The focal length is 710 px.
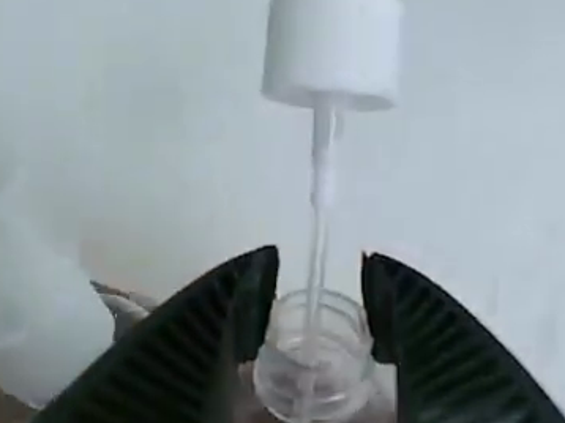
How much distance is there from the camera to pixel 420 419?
94 millimetres

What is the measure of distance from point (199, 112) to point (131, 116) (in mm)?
30

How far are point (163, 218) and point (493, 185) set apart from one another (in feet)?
0.460

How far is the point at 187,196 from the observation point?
302 mm

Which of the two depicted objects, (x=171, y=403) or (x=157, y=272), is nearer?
(x=171, y=403)

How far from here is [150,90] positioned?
0.332 m

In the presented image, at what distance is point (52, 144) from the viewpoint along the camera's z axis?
316 millimetres

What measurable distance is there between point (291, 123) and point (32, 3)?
145 millimetres

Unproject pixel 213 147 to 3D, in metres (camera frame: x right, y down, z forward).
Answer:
(-0.030, -0.028, 0.315)

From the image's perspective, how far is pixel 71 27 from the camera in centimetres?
35.1

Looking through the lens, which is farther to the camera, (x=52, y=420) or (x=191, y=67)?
(x=191, y=67)

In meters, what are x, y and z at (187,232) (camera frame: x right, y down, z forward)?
(-0.038, 0.009, 0.292)

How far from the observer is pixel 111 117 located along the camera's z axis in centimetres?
32.3

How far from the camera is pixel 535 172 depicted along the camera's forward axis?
30.4cm

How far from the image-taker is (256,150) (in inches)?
12.34

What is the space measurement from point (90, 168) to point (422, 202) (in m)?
0.141

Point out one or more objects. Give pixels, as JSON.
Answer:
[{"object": "clear bottle", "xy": [324, 384]}]
